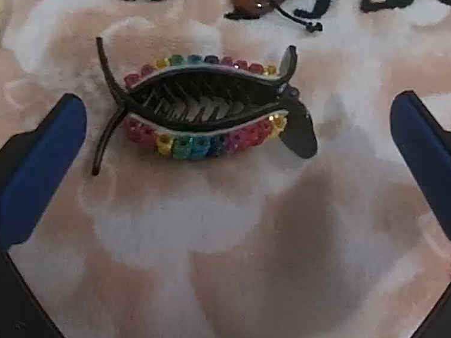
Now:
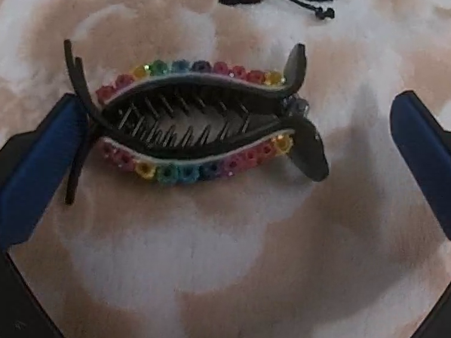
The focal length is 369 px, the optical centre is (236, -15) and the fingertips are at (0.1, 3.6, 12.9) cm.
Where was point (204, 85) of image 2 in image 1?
[214, 74]
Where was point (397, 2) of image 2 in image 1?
[377, 20]
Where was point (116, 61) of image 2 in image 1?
[136, 61]
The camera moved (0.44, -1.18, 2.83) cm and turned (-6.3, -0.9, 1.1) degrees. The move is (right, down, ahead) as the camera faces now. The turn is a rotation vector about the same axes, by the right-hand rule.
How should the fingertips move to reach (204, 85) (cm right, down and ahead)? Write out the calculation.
In image 1: (214, 74)
Lens distortion: small
With the camera's turn undone = (214, 74) rotated by (6.3, 0.9, -1.1) degrees = (221, 32)
Parallax in y = 32 - 85 = -53 px
Pixels from centre = 32 - (-15) = 47 px
Depth = (focal length * move down - pixels from centre * move ahead) / parallax = (369 * (-1.18) - 47 * 2.83) / (-53) = (-435.42 - 133.01) / (-53) = -568.43 / (-53) = 10.7 cm
Right of the camera = (x - centre x) * depth / focal length = (204 - 236) * 10.7 / 369 = -0.9 cm
Down from the camera = (y - centre y) * depth / focal length = (85 - (-15)) * 10.7 / 369 = 2.9 cm
From the fingertips = (right, down, depth) - fingertips = (-0.9, 2.9, 10.7) - (0.1, 3.6, 12.9) = (-1.0, -0.7, -2.2) cm
Between the fingers? maybe
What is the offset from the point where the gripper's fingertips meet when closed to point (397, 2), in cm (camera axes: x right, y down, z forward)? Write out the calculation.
In image 1: (377, 20)
Lens distortion: large, but it has little effect on this depth
With the camera's turn undone = (377, 20) rotated by (6.3, 0.9, -1.1) degrees = (383, -23)
Parallax in y = -23 - 2 = -25 px
Pixels from centre = -23 - (-15) = -8 px
Depth = (focal length * move down - pixels from centre * move ahead) / parallax = (369 * (-1.18) - (-8) * 2.83) / (-25) = (-435.42 - (-22.64)) / (-25) = -412.78 / (-25) = 16.5 cm
Right of the camera ≈ 7.7 cm
Down from the camera ≈ 0.8 cm
From the fingertips = (right, down, depth) - fingertips = (7.7, 0.8, 16.5) - (0.1, 3.6, 12.9) = (7.6, -2.8, 3.6) cm
Between the fingers? no
